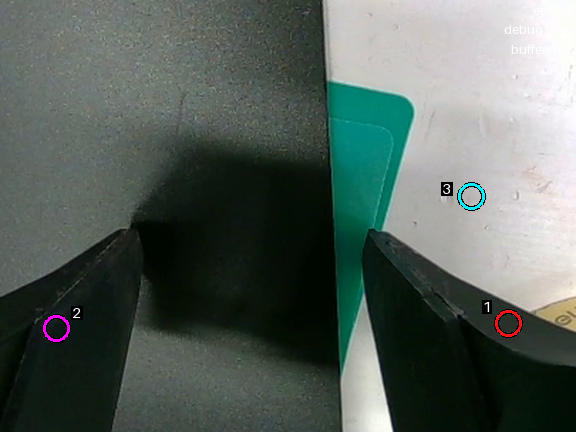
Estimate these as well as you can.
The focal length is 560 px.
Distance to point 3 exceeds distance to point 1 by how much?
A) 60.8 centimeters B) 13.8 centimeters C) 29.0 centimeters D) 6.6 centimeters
D

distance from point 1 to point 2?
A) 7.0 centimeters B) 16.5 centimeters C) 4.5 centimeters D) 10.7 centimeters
A

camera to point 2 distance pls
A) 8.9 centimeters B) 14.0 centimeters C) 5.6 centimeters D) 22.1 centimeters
A

